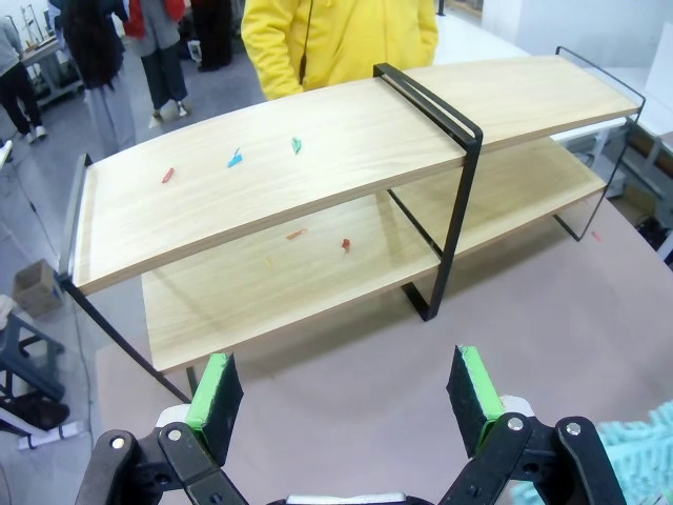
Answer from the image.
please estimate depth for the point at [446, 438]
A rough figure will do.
It's 50 cm away.
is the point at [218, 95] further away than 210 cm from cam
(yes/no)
Yes.
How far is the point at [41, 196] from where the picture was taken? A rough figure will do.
It's roughly 226 cm from the lens.
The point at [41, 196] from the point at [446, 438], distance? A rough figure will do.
About 307 cm.
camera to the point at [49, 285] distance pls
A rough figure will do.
It's 162 cm away.
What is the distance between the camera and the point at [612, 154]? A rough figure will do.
Its depth is about 202 cm.
